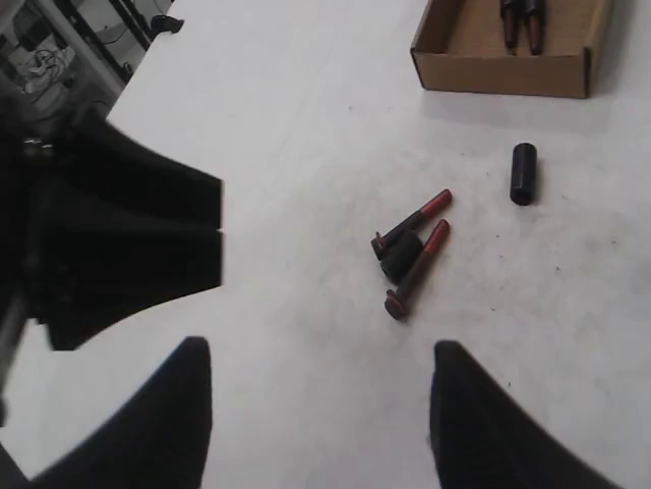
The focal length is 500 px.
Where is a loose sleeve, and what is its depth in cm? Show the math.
Pixel: (523, 173)
Endpoints: (523, 143), (523, 205)
Apparent span = 205 - 143 = 62 px
Actual span ~ 4.3 cm
Depth = focal length * actual span / apparent span = 500 * 4.3 / 62 = 34.7 cm
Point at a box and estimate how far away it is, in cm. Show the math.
Pixel: (499, 76)
Endpoints: (410, 49), (601, 49)
Apparent span = 601 - 410 = 191 px
Actual span ~ 14.1 cm
Depth = focal length * actual span / apparent span = 500 * 14.1 / 191 = 36.9 cm
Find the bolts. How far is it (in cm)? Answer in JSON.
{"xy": [423, 262], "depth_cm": 34.5}
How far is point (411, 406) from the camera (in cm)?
31.0
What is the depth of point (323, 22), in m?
0.585
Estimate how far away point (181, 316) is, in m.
0.441
